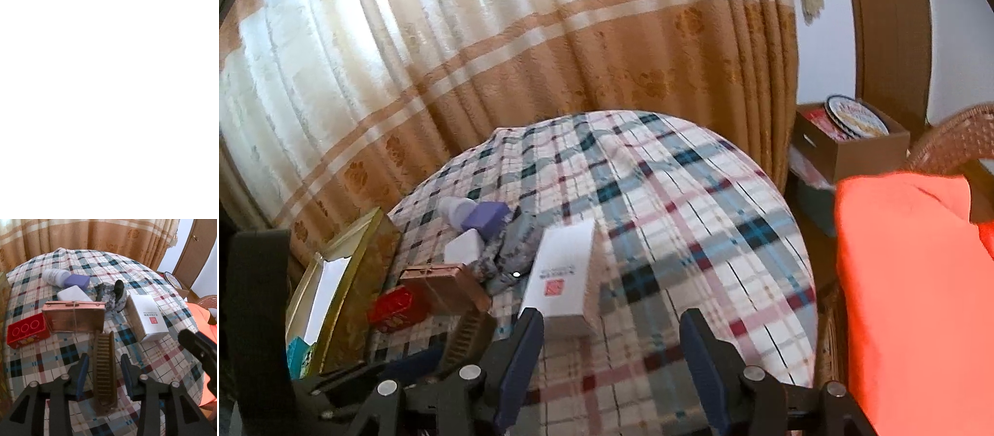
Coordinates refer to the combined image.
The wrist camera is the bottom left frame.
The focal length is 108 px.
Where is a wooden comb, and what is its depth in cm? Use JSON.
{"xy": [105, 368], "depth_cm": 10.7}
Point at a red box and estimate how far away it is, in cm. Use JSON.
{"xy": [27, 330], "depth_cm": 11.4}
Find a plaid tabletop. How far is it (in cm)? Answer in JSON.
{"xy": [151, 359], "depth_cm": 13.4}
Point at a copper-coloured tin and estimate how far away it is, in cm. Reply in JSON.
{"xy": [75, 316], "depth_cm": 12.0}
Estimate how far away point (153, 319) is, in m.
0.140
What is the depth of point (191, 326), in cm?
16.8
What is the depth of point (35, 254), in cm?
35.8
